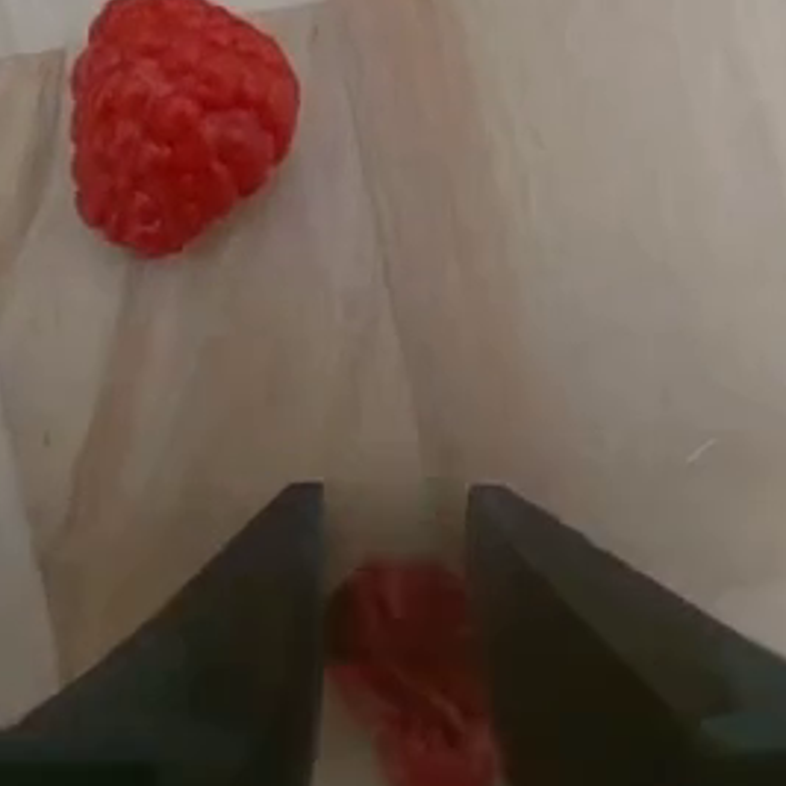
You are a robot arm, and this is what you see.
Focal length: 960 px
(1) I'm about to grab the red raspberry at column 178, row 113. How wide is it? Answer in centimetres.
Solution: 2.2 centimetres.
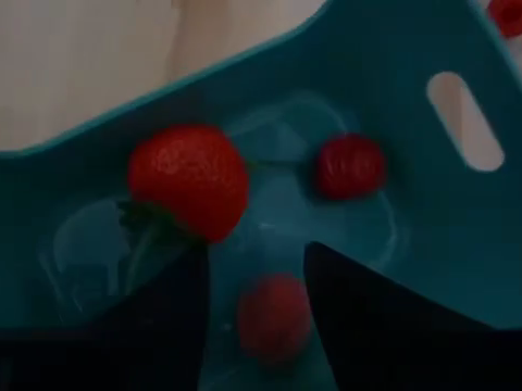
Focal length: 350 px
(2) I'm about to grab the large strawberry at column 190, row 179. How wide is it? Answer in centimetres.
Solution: 4.0 centimetres.
